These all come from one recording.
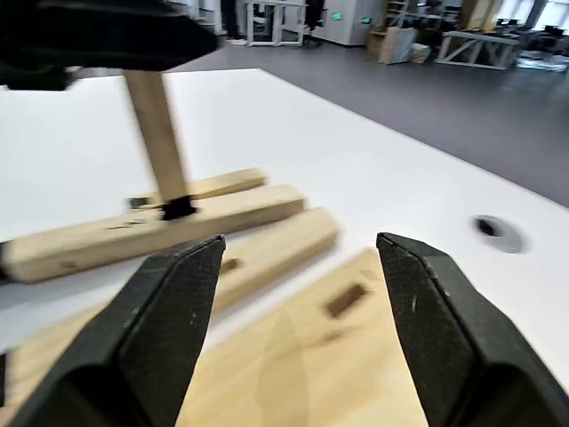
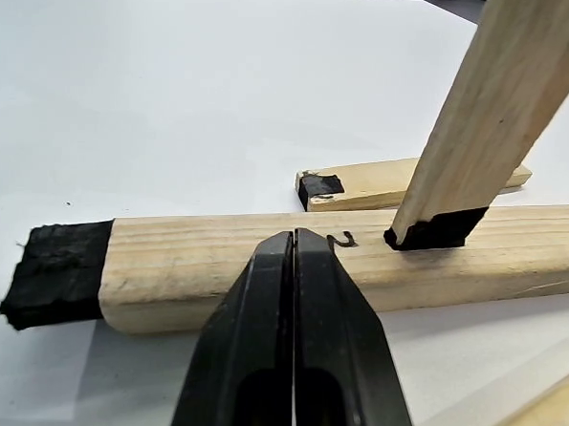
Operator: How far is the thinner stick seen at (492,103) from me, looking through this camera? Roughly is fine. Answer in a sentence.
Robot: In camera coordinates, the thinner stick seen at (492,103) has a depth of 7 centimeters.
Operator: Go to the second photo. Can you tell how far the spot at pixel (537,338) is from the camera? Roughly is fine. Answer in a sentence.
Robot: Judging by eye, the spot at pixel (537,338) is 10 centimeters from the camera.
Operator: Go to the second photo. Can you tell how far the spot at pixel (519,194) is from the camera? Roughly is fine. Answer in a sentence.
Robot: The distance between the lens and the spot at pixel (519,194) is 17 centimeters.
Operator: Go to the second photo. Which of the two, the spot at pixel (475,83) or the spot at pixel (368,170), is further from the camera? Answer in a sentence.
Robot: Of the spot at pixel (475,83) and the spot at pixel (368,170), the one farther from the camera is the spot at pixel (368,170).
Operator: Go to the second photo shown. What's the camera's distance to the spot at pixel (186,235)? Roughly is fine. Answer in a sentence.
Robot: The estimated depth of the spot at pixel (186,235) from the camera is 10 centimeters.
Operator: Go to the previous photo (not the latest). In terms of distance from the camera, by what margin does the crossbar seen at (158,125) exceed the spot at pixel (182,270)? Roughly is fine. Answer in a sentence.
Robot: Subtracting the depth of the spot at pixel (182,270) from that of the crossbar seen at (158,125) gives 11 centimeters.
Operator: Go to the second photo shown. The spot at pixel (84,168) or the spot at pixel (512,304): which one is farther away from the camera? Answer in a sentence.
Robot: From the camera's viewpoint, the farther of the spot at pixel (84,168) and the spot at pixel (512,304) is the spot at pixel (84,168).
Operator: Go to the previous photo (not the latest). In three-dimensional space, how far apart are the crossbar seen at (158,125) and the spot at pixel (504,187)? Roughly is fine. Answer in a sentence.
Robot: The vector from the crossbar seen at (158,125) to the spot at pixel (504,187) has a length of 42 centimeters.
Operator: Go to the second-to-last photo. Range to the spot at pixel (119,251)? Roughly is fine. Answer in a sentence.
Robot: The photo places the spot at pixel (119,251) at a depth of 21 centimeters.
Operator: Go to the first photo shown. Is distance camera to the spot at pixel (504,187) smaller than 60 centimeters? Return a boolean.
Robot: true
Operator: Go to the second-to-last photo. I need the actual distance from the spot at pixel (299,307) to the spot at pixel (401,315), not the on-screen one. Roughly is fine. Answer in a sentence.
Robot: The spot at pixel (299,307) and the spot at pixel (401,315) are 9 centimeters apart.
